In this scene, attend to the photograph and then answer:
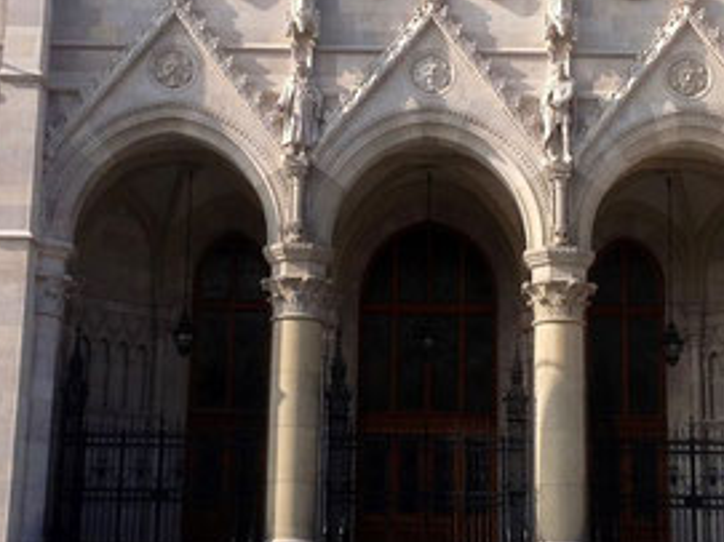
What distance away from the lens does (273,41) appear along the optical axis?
29251mm

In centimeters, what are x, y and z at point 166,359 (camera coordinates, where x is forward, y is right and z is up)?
(3257, -373, -169)

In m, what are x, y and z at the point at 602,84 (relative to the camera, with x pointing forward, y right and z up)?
(28.98, 4.14, 3.22)

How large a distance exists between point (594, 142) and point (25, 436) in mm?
10647

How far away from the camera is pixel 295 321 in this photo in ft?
92.6

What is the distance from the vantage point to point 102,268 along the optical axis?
1266 inches

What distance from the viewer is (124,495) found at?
29252 mm

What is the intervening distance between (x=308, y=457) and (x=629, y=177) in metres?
8.63

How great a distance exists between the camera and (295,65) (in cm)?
2894

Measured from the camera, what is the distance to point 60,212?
94.3 ft

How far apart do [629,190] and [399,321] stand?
514 centimetres

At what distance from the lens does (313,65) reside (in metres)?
29.2

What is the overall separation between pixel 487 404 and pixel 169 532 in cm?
647

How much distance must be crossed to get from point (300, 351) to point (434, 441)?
4580 millimetres

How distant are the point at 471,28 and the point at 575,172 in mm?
3189

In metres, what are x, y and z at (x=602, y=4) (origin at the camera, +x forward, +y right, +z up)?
(29.40, 4.21, 4.67)

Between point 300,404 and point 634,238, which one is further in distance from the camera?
point 634,238

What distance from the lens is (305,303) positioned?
28.3 m

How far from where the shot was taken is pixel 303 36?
2890 cm
